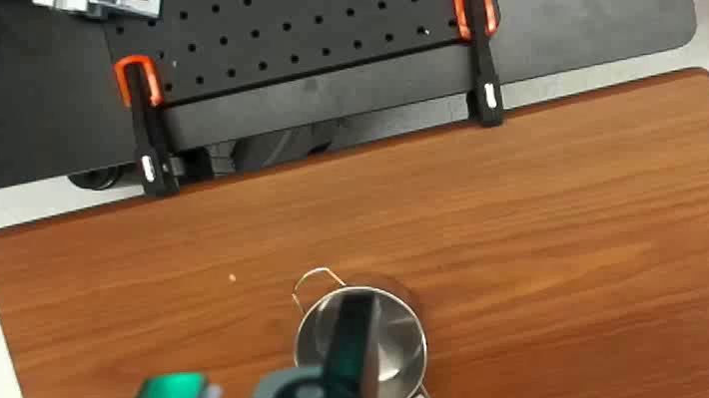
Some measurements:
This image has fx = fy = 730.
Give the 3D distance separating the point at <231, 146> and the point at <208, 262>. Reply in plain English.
Straight-line distance, the point at <231, 146> to the point at <208, 262>: 100 mm.

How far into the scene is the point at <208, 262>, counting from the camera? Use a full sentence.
The camera depth at the point at <208, 262> is 597 mm.

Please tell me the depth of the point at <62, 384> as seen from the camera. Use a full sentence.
The distance between the lens and the point at <62, 384> is 617 mm.

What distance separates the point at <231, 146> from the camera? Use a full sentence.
Relative to the camera, the point at <231, 146> sits at a depth of 627 mm.

